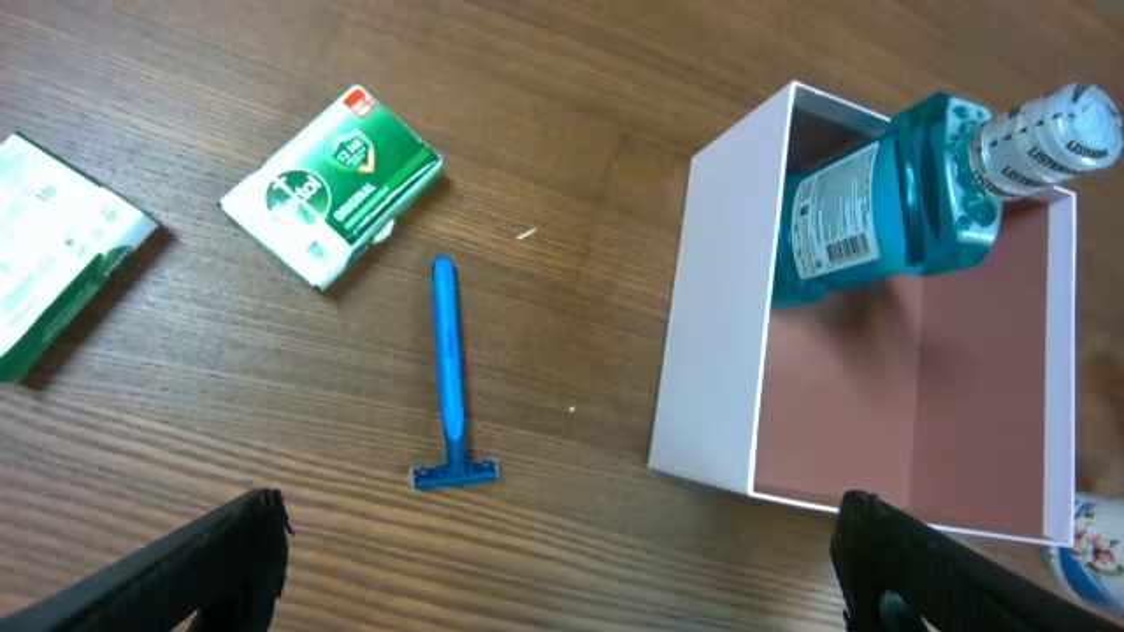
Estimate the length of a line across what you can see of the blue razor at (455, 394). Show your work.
Actual size ≈ 10.8 cm
Edge pixels: (455, 271), (455, 485)
Size in pixels = 485 - 271 = 214 px
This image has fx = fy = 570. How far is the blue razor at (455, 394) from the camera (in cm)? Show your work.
Distance = focal length · actual size / size in pixels = 570 · 10.8 / 214 = 28.8 cm
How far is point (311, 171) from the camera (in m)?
0.258
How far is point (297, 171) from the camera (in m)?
0.256
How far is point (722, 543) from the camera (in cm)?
32.2
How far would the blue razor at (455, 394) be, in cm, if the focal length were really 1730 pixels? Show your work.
Distance = focal length · actual size / size in pixels = 1730 · 10.8 / 214 = 87.3 cm
